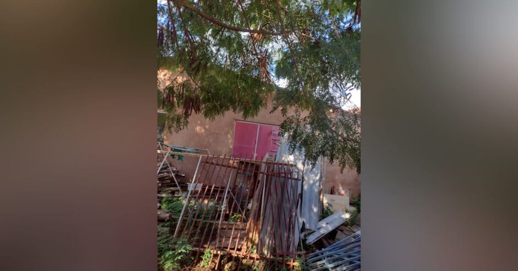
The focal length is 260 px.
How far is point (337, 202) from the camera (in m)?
3.83
